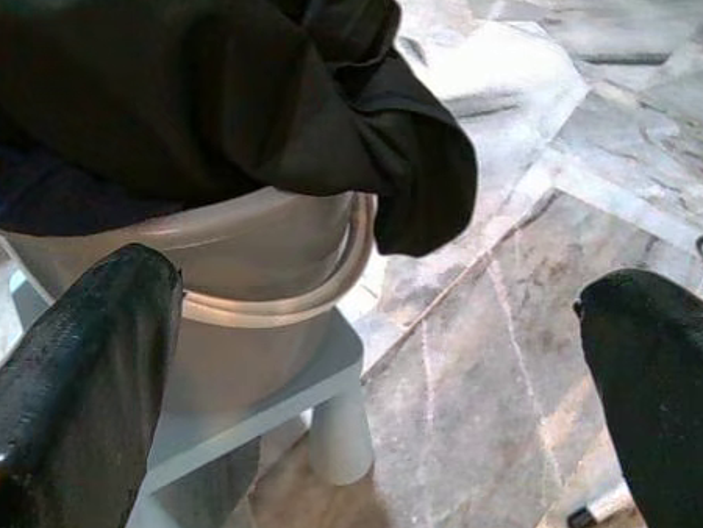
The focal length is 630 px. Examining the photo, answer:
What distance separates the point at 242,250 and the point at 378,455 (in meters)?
0.53

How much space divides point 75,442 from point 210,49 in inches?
9.43

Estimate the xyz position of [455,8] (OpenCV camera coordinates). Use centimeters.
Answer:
(22.6, -55.8, 141.7)

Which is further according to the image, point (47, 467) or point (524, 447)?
point (524, 447)

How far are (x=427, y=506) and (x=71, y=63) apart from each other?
2.149 ft

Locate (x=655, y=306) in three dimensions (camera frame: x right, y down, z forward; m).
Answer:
(0.040, 0.006, 0.085)

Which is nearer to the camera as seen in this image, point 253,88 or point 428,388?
point 253,88

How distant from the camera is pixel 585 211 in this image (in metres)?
1.07

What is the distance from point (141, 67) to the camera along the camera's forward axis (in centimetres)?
26.6

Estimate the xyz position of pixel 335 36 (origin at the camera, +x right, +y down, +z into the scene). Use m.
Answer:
(-0.010, -0.127, 0.359)

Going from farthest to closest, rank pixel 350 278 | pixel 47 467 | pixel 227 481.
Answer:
pixel 227 481 → pixel 350 278 → pixel 47 467

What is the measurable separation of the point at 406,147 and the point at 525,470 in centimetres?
58.8

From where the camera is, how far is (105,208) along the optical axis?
0.30 meters

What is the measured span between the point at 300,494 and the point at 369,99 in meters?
0.56

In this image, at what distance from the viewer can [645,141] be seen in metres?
1.18

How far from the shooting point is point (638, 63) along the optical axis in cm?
132.6

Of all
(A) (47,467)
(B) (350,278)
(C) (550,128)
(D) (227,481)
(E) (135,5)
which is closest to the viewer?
(A) (47,467)

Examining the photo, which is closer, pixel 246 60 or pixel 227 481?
pixel 246 60

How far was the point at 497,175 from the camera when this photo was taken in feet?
3.63

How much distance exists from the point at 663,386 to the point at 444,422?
2.540 ft

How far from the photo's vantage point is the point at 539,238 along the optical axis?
40.39 inches

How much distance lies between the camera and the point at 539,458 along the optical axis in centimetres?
80.5

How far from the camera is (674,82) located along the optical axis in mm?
1294
